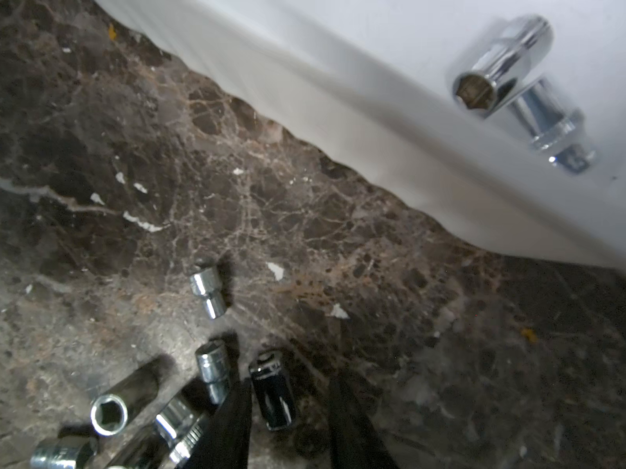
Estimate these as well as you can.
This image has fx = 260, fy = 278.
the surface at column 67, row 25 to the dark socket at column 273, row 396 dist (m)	0.168
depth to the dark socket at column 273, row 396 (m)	0.092
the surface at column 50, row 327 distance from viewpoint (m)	0.098
